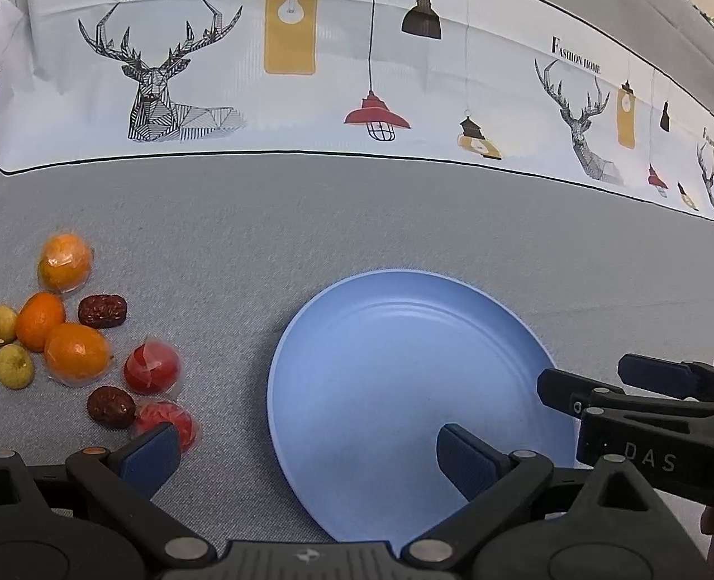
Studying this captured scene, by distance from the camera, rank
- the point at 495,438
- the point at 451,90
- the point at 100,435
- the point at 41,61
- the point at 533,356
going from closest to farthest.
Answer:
the point at 100,435, the point at 495,438, the point at 533,356, the point at 41,61, the point at 451,90

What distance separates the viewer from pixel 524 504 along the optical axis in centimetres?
7.1

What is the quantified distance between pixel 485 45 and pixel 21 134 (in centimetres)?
59.2

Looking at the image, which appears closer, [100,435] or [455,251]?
[100,435]

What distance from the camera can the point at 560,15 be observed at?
0.50m

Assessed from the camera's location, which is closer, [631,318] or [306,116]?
[631,318]

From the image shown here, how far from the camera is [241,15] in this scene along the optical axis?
398 millimetres

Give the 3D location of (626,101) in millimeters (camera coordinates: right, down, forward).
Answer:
(519, -367, 610)

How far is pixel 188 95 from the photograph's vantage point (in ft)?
1.31

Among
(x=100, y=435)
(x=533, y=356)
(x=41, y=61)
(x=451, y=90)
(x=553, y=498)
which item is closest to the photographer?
(x=553, y=498)

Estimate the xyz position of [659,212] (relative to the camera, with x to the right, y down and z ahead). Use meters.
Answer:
(0.548, -0.151, 0.594)

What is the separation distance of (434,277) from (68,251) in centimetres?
25.1

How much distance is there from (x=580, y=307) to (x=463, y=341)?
0.16 meters

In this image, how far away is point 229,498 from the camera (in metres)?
0.19

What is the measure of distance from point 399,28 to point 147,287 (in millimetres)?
434

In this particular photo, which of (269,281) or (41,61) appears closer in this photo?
(269,281)

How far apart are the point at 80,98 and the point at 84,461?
1.507 feet

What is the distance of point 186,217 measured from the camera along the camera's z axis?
12.14 inches

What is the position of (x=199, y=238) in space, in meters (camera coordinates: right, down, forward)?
(-0.118, -0.040, 0.298)

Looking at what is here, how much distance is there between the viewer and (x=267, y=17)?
1.337ft

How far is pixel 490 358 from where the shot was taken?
0.28m

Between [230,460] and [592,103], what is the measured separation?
0.74m

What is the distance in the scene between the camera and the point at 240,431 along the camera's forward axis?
21.4 cm
